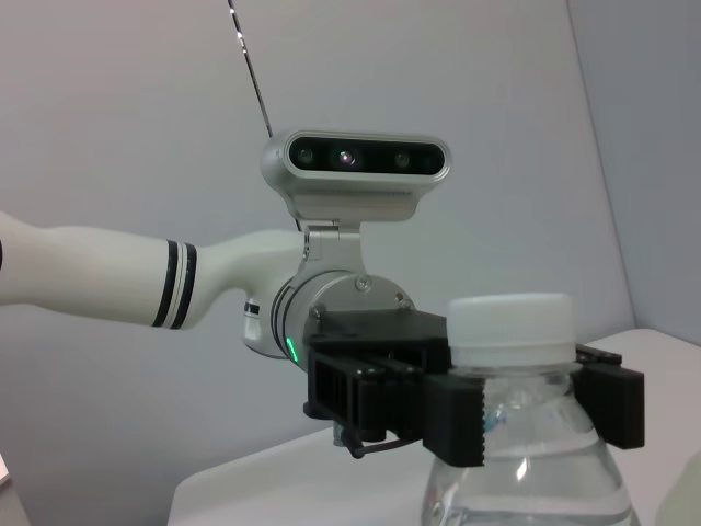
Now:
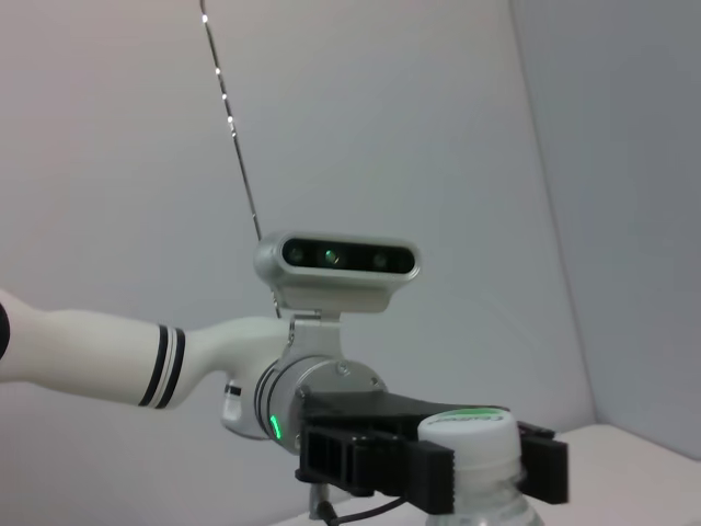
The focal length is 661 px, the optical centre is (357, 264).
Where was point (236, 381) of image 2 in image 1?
[254, 299]
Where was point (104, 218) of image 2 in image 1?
[110, 131]
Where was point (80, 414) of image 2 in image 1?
[105, 335]
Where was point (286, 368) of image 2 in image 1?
[301, 285]
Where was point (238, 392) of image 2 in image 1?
[256, 311]
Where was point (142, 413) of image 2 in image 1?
[167, 332]
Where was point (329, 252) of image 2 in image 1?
[343, 153]
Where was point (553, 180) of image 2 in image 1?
[593, 68]
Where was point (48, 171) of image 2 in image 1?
[47, 83]
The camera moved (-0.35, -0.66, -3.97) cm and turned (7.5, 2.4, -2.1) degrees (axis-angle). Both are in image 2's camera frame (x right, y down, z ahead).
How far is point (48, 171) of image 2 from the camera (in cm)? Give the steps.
Same point in image 1: (47, 83)
Lens distortion: small
With the camera's turn undone = (47, 83) rotated by (-7.5, -2.4, 2.1) degrees = (27, 159)
Disparity in x = 27 - 48 = -21 px
Pixels from centre = 27 - 357 = -330 px
Depth = (focal length × move right - pixels from centre × move ahead) / disparity = (661 × (-0.35) - (-330) × (-3.97)) / (-21) = (-231.35 - 1310.1) / (-21) = -1541.45 / (-21) = 73.4 cm
